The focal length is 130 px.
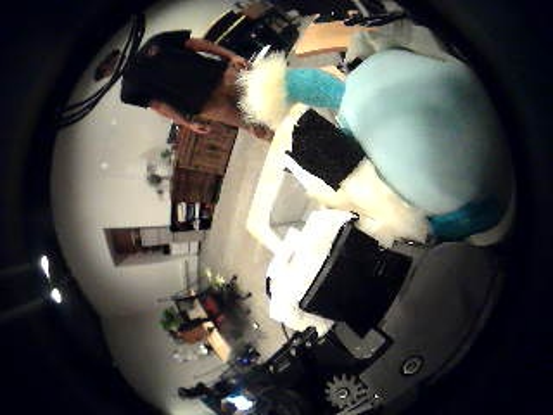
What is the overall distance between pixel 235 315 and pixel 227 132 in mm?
3355

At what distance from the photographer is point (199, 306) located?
1562mm

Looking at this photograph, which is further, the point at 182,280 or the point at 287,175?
the point at 182,280

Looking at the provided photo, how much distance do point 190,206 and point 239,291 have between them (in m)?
1.655

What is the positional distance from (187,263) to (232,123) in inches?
129.17

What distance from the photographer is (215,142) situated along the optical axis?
1.753m

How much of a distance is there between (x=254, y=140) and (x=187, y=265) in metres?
3.199

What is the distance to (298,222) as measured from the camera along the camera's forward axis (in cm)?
37.7

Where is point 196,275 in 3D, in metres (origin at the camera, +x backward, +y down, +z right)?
(-2.887, 1.936, -2.126)

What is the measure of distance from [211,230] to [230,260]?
0.804m

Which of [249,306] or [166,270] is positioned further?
[166,270]

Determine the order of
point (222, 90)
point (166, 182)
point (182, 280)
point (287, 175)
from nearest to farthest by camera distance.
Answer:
point (287, 175)
point (222, 90)
point (166, 182)
point (182, 280)

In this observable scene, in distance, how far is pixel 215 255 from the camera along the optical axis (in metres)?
2.375

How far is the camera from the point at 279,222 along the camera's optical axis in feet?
1.053

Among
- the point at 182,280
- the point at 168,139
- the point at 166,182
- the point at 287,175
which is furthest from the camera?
the point at 182,280

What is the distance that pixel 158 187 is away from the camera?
5.153 ft

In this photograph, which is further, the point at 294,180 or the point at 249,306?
the point at 249,306

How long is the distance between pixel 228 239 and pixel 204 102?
1882mm

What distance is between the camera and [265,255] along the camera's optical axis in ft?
4.997

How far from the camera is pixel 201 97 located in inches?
23.25

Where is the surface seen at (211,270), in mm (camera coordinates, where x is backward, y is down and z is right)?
(-2531, 1487, -1413)

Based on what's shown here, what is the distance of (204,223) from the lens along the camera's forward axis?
2.422 metres

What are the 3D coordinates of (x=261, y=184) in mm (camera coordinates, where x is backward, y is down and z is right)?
(-514, -80, -52)
